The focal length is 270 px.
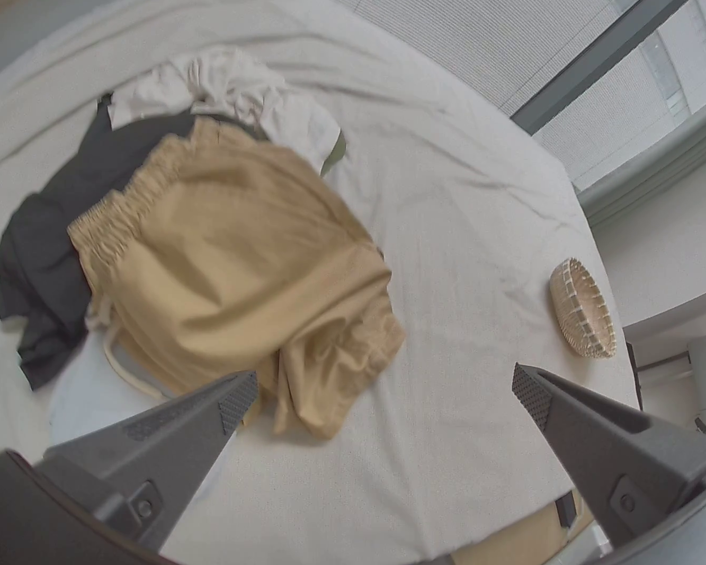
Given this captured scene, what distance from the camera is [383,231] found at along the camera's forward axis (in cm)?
41.2

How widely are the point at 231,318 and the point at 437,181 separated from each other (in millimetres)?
488

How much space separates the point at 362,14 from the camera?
0.803 meters

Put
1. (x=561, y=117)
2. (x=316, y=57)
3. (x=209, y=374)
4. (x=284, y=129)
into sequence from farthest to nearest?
(x=561, y=117)
(x=316, y=57)
(x=284, y=129)
(x=209, y=374)

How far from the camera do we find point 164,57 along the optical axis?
12.44 inches

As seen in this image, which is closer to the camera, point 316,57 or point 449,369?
point 449,369

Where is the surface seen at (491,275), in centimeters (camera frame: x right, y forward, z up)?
(27.0, 49.9, 0.8)

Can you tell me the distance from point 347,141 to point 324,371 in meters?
0.381

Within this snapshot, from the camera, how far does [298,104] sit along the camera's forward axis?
37.4 centimetres

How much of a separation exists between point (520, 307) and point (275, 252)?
0.518 meters

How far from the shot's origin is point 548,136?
1104 millimetres

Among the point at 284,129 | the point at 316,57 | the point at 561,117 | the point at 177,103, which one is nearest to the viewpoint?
the point at 177,103

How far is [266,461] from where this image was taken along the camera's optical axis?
0.806 feet

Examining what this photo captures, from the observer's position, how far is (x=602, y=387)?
0.567m

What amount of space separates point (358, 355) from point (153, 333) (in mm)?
197

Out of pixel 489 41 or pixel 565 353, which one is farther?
pixel 489 41

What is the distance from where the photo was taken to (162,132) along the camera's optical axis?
0.244 m

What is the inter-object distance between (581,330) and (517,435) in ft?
0.883

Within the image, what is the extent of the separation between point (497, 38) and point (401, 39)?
0.446 meters

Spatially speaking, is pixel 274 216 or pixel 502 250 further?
pixel 502 250

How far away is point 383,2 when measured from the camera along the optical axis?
2.462 ft

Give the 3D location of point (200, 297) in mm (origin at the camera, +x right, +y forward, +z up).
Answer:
(-96, 163, -12)

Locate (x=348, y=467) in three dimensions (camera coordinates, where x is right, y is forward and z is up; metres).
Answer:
(-0.008, 0.277, -0.203)
